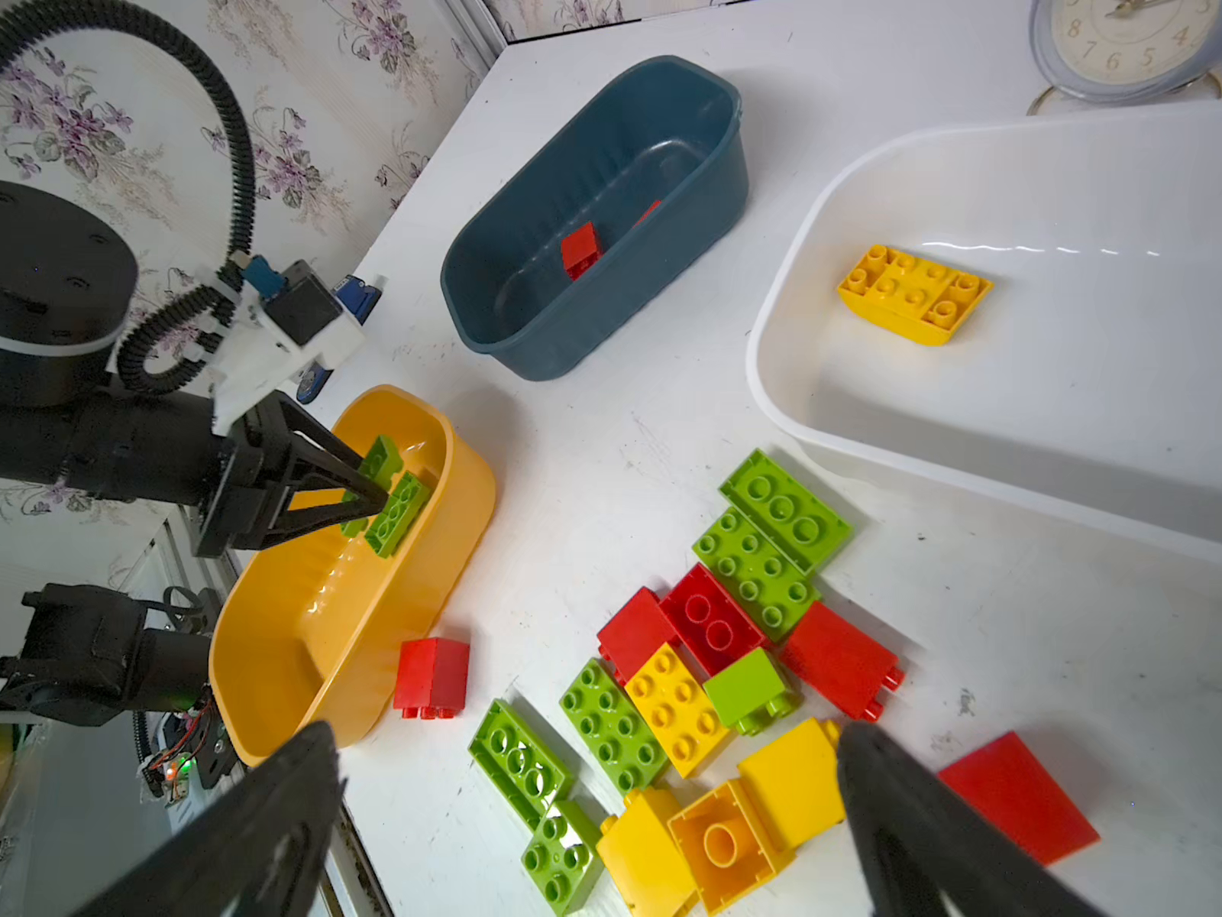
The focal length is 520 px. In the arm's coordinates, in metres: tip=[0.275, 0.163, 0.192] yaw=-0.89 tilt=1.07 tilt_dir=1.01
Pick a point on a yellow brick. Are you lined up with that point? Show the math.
Yellow brick: at (790, 775)
Spot straight below the gripper: (766, 753)
Gap right in the picture ≈ 0.008 m
Gap up in the picture ≈ -0.008 m
Picture right, in the arm's axes = (cos(yaw), sin(yaw)) = (cos(-0.89), sin(-0.89)) = (0.629, -0.777)
Picture up, in the arm's axes = (-sin(yaw), cos(yaw)) = (0.777, 0.629)
Move = gap right × picture right + gap up × picture up = 0.008 × (0.629, -0.777) + (-0.008) × (0.777, 0.629) = (-0.001, -0.011) m
Goal = tip + move = (0.275, 0.163) + (-0.001, -0.011) = (0.274, 0.152) m
Distance to move = √((-0.001)² + (-0.011)²) = 0.011 m
Lined up (within 0.02 m)? 0.011 < 0.02, so yes
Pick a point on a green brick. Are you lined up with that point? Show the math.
Green brick: at (611, 727)
Spot straight below the gripper: (766, 753)
Gap right in the picture ≈ -0.083 m
Gap up in the picture ≈ 0.012 m
Picture right, in the arm's axes = (cos(yaw), sin(yaw)) = (cos(-0.89), sin(-0.89)) = (0.629, -0.777)
Picture up, in the arm's axes = (-sin(yaw), cos(yaw)) = (0.777, 0.629)
Move = gap right × picture right + gap up × picture up = -0.083 × (0.629, -0.777) + 0.012 × (0.777, 0.629) = (-0.043, 0.072) m
Goal = tip + move = (0.275, 0.163) + (-0.043, 0.072) = (0.232, 0.235) m
Distance to move = √((-0.043)² + 0.072²) = 0.084 m
Lined up (within 0.02 m)? 0.084 ≥ 0.02, so no
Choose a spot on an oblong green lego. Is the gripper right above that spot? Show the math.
Oblong green lego: at (769, 587)
Spot straight below the gripper: (766, 753)
Gap right in the picture ≈ 0.009 m
Gap up in the picture ≈ 0.068 m
Picture right, in the arm's axes = (cos(yaw), sin(yaw)) = (cos(-0.89), sin(-0.89)) = (0.629, -0.777)
Picture up, in the arm's axes = (-sin(yaw), cos(yaw)) = (0.777, 0.629)
Move = gap right × picture right + gap up × picture up = 0.009 × (0.629, -0.777) + 0.068 × (0.777, 0.629) = (0.058, 0.036) m
Goal = tip + move = (0.275, 0.163) + (0.058, 0.036) = (0.333, 0.199) m
Distance to move = √(0.058² + 0.036²) = 0.068 m
Lined up (within 0.02 m)? 0.068 ≥ 0.02, so no
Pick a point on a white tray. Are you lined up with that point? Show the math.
White tray: at (1110, 403)
Spot straight below the gripper: (766, 753)
Gap right in the picture ≈ 0.162 m
Gap up in the picture ≈ 0.122 m
Picture right, in the arm's axes = (cos(yaw), sin(yaw)) = (cos(-0.89), sin(-0.89)) = (0.629, -0.777)
Picture up, in the arm's axes = (-sin(yaw), cos(yaw)) = (0.777, 0.629)
Move = gap right × picture right + gap up × picture up = 0.162 × (0.629, -0.777) + 0.122 × (0.777, 0.629) = (0.197, -0.049) m
Goal = tip + move = (0.275, 0.163) + (0.197, -0.049) = (0.472, 0.114) m
Distance to move = √(0.197² + (-0.049)²) = 0.203 m
Lined up (within 0.02 m)? 0.203 ≥ 0.02, so no
